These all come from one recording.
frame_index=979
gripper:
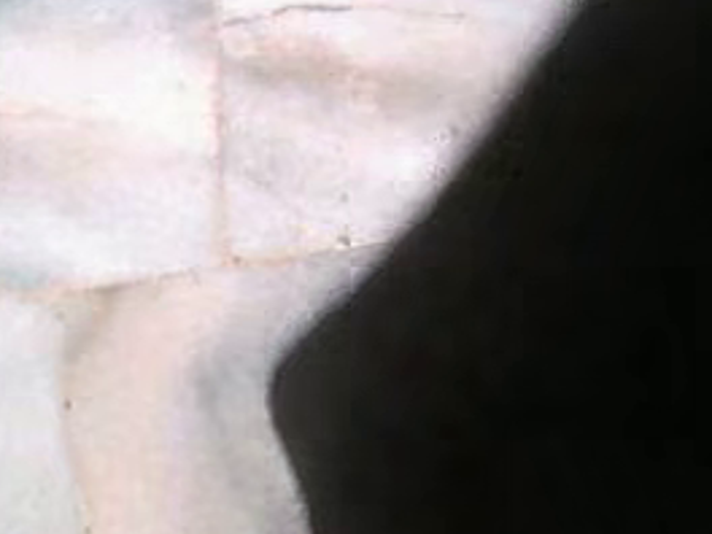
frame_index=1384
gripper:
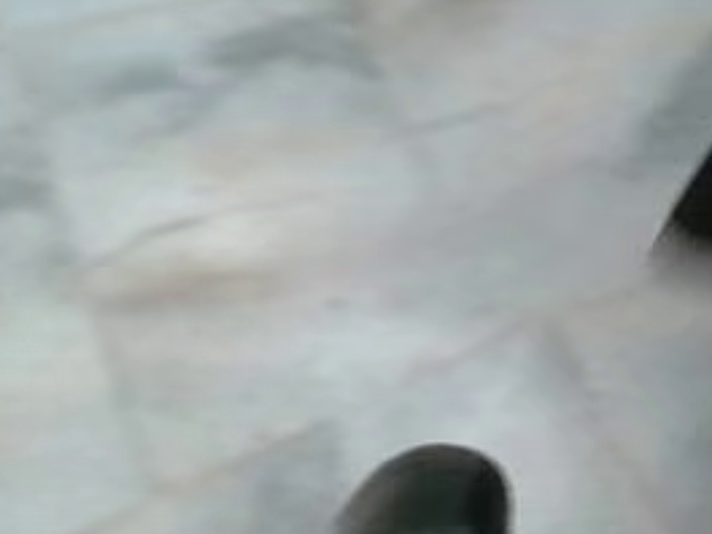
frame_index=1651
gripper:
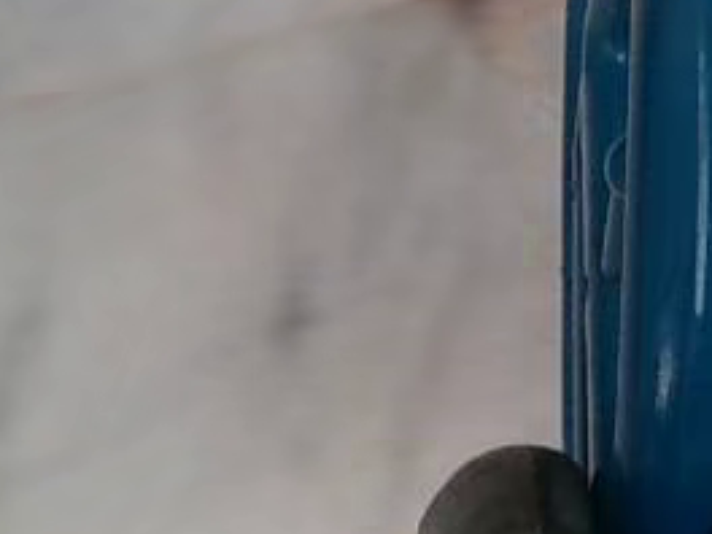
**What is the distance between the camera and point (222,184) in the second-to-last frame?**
0.918 m

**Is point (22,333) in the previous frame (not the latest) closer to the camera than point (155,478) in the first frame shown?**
no

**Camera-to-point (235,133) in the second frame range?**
0.937 m

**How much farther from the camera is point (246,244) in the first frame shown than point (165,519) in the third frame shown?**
0.173 m

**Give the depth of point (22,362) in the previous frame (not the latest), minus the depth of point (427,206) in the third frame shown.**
0.235 m

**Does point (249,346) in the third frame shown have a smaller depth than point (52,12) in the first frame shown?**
yes

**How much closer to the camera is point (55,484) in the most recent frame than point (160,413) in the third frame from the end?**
0.121 m

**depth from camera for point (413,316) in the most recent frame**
0.648 m

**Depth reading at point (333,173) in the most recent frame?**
0.664 m

